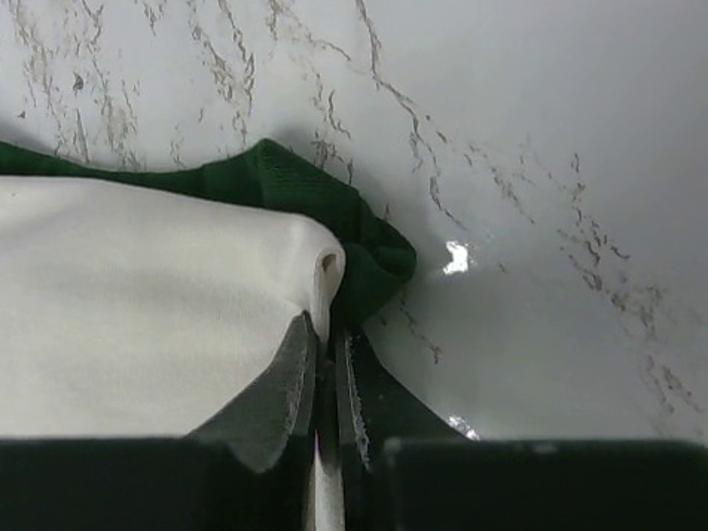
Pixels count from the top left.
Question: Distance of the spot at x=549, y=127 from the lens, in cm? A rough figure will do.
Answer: ~12 cm.

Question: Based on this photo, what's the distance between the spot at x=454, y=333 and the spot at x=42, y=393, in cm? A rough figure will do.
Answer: ~16 cm.

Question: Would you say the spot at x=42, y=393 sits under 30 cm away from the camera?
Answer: Yes.

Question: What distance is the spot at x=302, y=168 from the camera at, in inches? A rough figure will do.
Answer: ~6 in.

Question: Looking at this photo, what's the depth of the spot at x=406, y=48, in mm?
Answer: ~136 mm.

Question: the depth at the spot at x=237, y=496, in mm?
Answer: ~43 mm.

